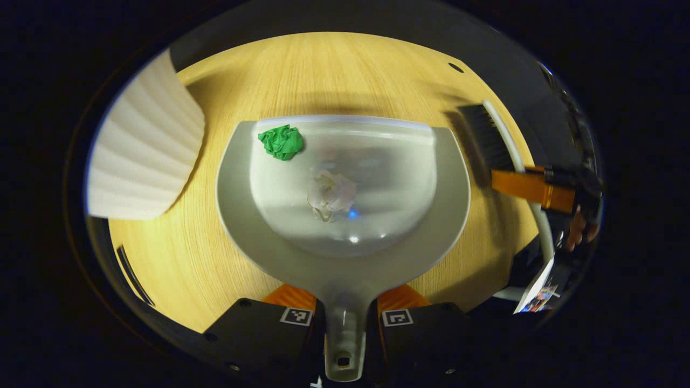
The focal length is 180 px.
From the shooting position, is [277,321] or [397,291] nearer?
[277,321]

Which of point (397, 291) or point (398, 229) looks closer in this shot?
point (397, 291)

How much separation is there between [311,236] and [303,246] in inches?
0.47

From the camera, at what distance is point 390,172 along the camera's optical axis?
166 millimetres

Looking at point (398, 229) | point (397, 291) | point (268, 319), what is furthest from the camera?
point (398, 229)

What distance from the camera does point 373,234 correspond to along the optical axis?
5.94 inches

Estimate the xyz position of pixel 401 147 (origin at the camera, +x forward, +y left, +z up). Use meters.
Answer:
(0.168, -0.061, 0.060)

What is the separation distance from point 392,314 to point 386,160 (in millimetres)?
151

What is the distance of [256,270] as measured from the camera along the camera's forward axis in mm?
159

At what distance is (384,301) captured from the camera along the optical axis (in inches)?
3.31

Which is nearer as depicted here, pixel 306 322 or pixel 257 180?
pixel 306 322

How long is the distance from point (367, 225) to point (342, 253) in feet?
0.119

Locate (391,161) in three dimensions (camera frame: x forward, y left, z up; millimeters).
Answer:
(168, -48, 41)

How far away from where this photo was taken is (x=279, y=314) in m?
0.062

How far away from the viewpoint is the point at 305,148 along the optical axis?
0.164 m

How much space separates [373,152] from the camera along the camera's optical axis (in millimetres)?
168

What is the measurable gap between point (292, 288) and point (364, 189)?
115 mm

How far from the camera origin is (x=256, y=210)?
0.479ft

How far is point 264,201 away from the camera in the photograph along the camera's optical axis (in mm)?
152

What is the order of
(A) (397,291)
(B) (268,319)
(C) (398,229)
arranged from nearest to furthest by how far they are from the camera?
(B) (268,319), (A) (397,291), (C) (398,229)

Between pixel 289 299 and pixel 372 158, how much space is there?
0.510 feet

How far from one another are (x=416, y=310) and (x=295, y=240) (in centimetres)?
11.6

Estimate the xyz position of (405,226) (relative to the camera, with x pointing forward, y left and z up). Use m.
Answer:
(0.151, -0.057, -0.031)
